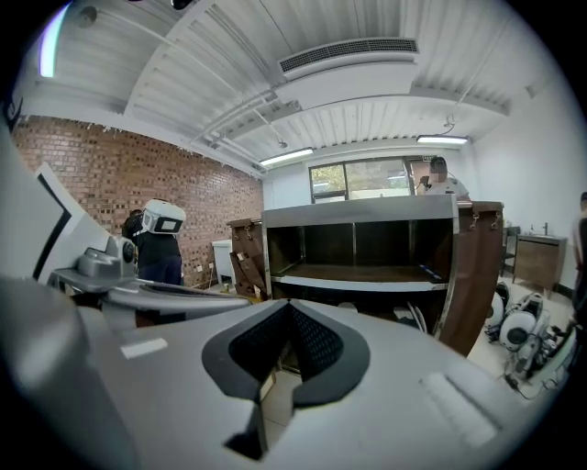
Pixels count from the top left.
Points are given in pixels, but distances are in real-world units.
As the crow flies, the spot at pixel (277, 262) to the spot at pixel (357, 141) is 12ft.
The estimated distance from the spot at pixel (355, 167) to the spot at pixel (234, 124) is 10ft.
The spot at pixel (368, 236) lies at roughly 3ft from the camera.
